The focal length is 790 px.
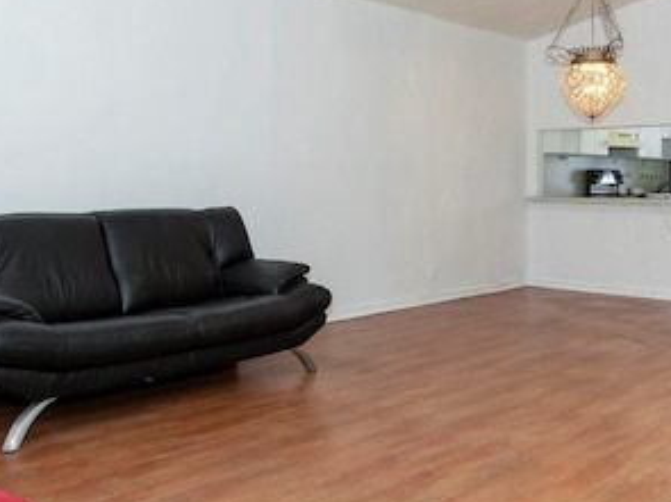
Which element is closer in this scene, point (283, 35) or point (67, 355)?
point (67, 355)

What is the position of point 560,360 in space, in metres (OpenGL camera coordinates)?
(1.30, -0.64, -4.97)

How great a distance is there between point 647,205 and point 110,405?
566 centimetres

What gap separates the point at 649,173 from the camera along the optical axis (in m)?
8.17

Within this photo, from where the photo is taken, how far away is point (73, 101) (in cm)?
428

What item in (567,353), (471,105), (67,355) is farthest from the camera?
(471,105)

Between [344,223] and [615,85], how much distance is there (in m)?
2.17

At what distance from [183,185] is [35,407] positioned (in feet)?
7.06

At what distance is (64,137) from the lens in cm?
424

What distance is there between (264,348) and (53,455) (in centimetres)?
126

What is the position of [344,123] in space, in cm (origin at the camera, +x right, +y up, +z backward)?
(5, 98, -611)

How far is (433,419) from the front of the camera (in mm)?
3676

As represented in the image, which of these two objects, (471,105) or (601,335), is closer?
(601,335)

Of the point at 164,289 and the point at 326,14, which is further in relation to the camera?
the point at 326,14

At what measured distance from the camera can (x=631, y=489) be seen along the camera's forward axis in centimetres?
293

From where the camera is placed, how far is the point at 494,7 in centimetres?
694

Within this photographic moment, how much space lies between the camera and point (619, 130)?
26.0 feet

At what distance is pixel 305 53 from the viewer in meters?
5.75

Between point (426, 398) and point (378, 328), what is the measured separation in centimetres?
185

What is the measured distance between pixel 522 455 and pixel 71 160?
2.76 m

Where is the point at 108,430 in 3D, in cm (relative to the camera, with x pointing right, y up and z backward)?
(-98, -77, -330)

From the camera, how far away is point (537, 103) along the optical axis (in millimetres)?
8185

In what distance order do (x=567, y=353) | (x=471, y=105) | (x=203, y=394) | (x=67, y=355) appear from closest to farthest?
(x=67, y=355) → (x=203, y=394) → (x=567, y=353) → (x=471, y=105)
